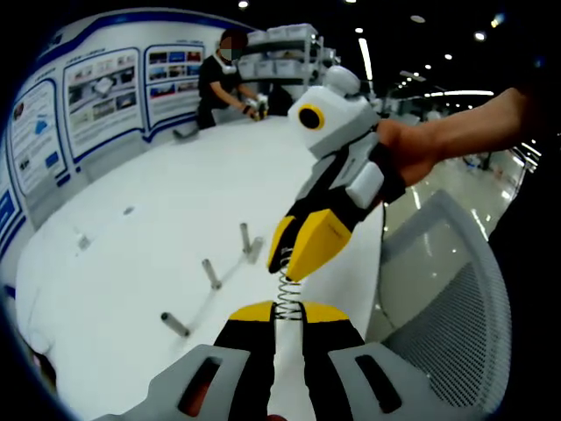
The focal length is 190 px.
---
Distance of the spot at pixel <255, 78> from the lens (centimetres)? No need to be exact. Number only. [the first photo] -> 202
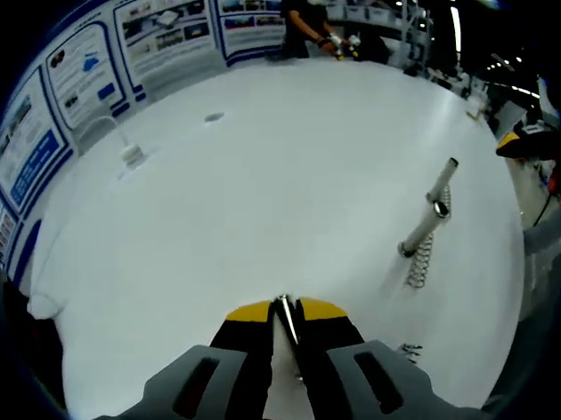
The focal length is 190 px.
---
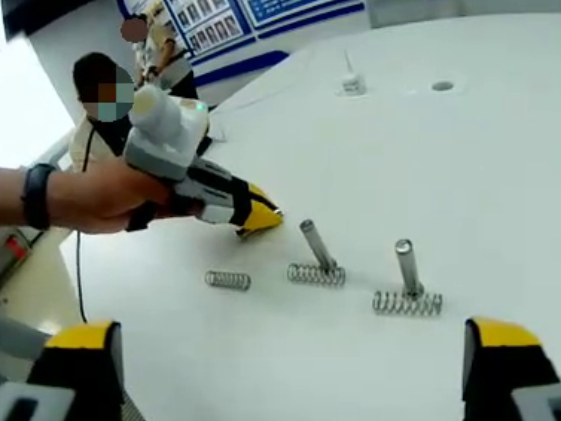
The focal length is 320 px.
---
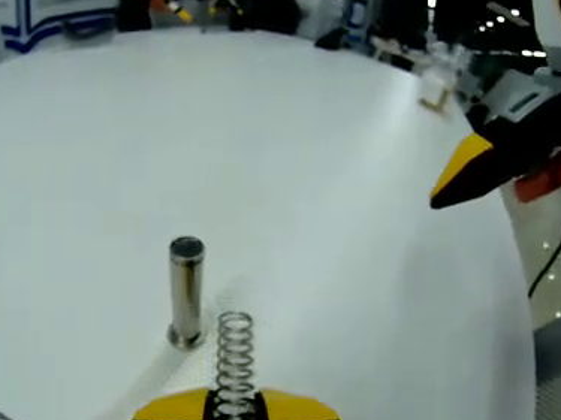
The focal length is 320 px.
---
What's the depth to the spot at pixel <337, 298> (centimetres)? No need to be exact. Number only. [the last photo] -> 17
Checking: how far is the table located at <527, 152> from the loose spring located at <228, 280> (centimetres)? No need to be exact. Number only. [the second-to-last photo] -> 35
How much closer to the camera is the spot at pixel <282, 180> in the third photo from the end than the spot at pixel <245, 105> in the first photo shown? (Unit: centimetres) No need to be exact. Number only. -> 110
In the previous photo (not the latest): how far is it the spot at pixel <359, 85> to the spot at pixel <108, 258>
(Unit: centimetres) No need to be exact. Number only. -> 55
